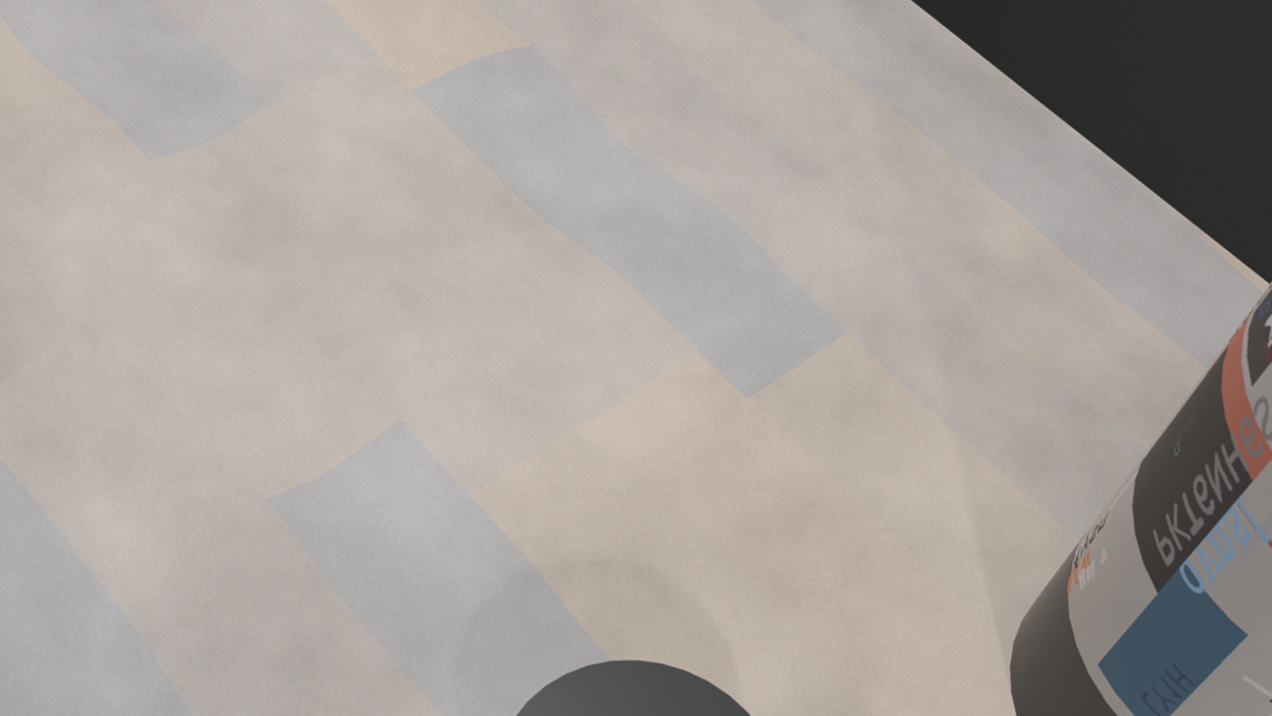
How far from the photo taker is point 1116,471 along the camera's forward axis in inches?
19.75

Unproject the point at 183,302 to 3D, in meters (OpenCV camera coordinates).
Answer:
(-0.125, -0.015, 0.475)

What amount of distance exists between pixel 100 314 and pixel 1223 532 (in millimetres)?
293

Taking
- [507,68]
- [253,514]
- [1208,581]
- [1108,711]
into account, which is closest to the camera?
[1208,581]

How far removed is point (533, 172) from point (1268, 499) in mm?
260

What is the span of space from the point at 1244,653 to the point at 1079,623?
54 millimetres

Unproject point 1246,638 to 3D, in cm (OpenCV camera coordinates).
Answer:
(12.8, 5.9, 36.1)

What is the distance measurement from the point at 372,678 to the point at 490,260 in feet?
0.46

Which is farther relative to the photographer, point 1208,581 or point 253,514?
point 253,514

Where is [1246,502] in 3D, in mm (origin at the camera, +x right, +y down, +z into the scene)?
(123, 29, 348)

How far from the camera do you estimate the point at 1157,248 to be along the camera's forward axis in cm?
56.3

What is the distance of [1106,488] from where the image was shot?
49.7 centimetres

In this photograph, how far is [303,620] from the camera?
0.42 meters

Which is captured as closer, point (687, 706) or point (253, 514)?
point (687, 706)

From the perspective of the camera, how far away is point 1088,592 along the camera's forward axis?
409 mm

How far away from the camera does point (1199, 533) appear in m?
0.36

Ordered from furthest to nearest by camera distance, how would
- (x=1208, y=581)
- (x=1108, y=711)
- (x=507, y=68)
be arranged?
1. (x=507, y=68)
2. (x=1108, y=711)
3. (x=1208, y=581)

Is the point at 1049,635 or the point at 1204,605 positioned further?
the point at 1049,635

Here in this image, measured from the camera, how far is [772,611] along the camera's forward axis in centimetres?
45.0

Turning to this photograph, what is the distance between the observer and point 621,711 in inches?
15.88

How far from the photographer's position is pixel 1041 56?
1.66 meters

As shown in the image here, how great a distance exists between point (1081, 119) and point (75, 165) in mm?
1265

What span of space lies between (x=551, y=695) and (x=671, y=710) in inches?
1.13
